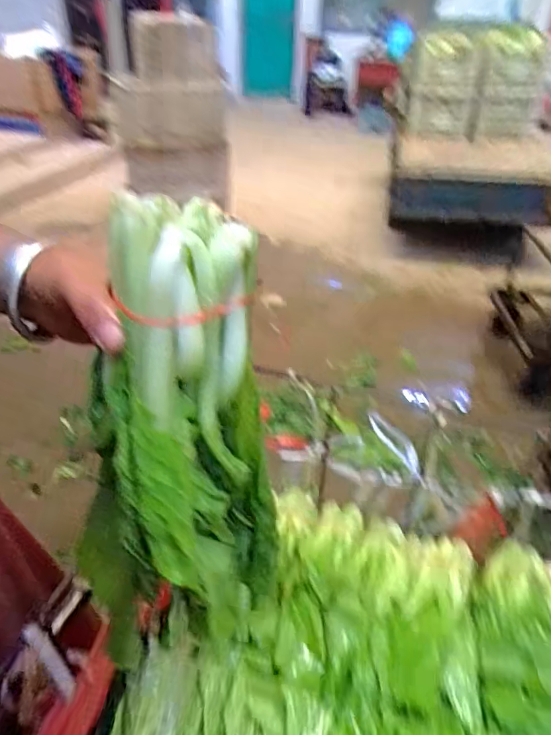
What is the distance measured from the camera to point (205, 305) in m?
0.262

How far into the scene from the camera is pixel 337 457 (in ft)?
2.787

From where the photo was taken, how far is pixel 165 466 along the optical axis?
0.893 ft

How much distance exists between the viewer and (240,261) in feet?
0.886

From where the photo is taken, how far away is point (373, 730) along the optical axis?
1.927 feet

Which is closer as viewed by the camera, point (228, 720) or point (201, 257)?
point (201, 257)

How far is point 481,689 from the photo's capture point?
0.632 meters

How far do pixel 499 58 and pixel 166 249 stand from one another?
2.727 metres

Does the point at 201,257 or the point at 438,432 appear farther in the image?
the point at 438,432

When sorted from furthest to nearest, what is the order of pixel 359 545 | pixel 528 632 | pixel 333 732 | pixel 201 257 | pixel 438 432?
pixel 438 432 → pixel 359 545 → pixel 528 632 → pixel 333 732 → pixel 201 257

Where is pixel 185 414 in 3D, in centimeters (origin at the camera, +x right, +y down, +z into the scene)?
(-5.0, 2.6, 28.7)

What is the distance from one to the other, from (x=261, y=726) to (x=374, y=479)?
384 mm

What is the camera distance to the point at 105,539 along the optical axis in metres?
0.412

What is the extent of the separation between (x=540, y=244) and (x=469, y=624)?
7.580ft

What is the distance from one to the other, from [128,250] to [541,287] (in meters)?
2.794

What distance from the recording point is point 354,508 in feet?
2.955

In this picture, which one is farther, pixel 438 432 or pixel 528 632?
pixel 438 432

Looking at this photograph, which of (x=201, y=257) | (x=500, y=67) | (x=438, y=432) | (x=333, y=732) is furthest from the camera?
(x=500, y=67)

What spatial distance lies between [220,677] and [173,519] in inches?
17.45

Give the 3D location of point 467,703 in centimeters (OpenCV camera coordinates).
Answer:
(23.2, 40.6, 62.0)

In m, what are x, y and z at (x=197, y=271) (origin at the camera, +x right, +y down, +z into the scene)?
(-0.039, -0.048, 0.258)

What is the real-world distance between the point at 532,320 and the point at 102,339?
2550 millimetres

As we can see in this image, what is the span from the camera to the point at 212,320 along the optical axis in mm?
264
